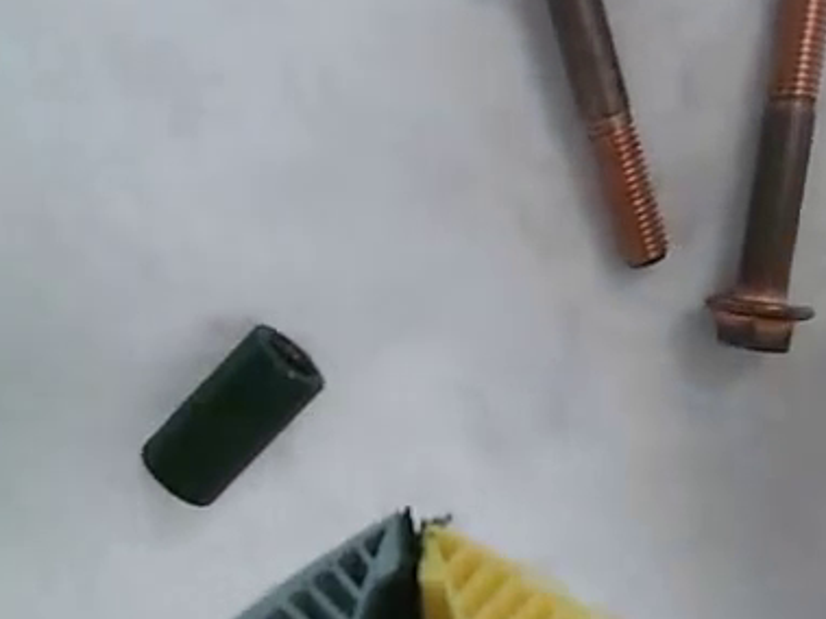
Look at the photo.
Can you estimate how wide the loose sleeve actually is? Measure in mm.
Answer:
18 millimeters.
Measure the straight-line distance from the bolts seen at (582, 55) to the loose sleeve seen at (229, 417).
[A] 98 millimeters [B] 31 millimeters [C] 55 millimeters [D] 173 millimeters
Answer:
[A] 98 millimeters
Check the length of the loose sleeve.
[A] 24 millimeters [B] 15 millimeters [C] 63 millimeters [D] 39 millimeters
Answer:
[D] 39 millimeters
